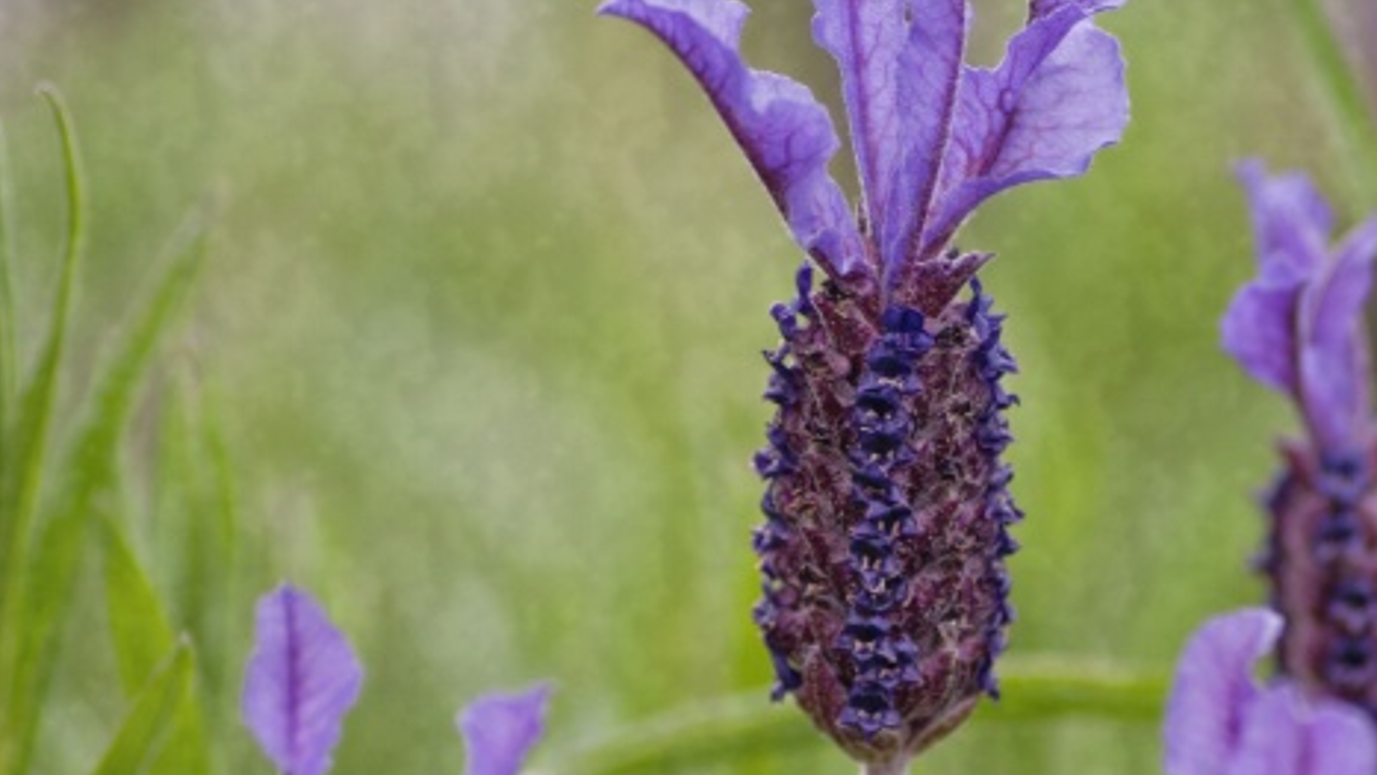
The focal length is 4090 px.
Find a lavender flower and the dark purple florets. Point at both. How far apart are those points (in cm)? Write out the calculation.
Lavender flower: pixel (900, 275), depth ~ 22.3 cm
Dark purple florets: pixel (886, 505), depth ~ 22.2 cm
Gap across the image ~ 1.3 cm
Depth gap = 22.3 - 22.2 = 0.1 cm
Distance = sqrt(gap across the image**2 + depth gap**2) = sqrt(1.3**2 + 0.1**2) = 1.3 cm
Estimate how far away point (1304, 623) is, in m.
0.261
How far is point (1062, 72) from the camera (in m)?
0.217
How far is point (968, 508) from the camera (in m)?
0.225
